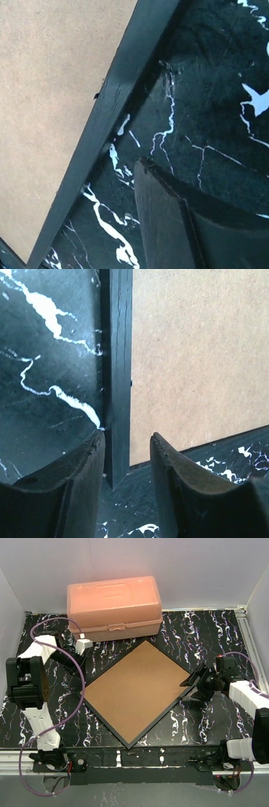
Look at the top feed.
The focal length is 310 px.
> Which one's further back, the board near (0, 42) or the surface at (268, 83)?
the board near (0, 42)
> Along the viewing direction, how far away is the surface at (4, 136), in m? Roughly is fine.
0.25m
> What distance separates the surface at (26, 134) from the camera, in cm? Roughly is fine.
23cm
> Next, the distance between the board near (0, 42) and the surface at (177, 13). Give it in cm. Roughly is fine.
12cm
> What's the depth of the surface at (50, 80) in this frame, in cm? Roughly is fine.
18cm
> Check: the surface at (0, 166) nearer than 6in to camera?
no
